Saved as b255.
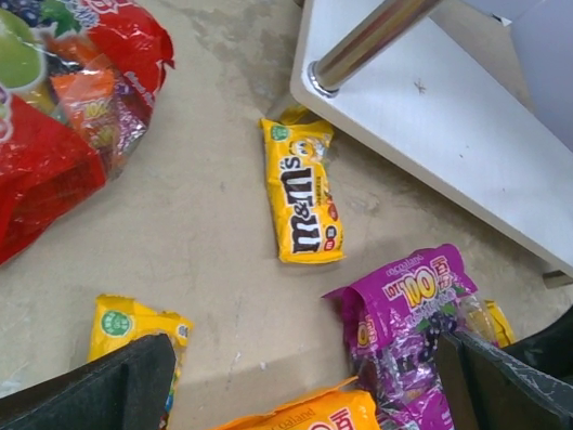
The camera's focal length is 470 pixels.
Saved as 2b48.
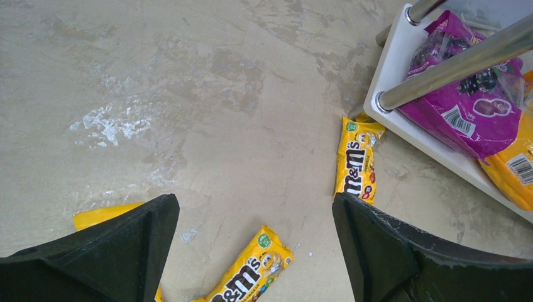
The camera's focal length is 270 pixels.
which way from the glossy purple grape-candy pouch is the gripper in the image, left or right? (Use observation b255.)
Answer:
left
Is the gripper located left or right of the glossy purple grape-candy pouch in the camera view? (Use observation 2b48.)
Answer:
left
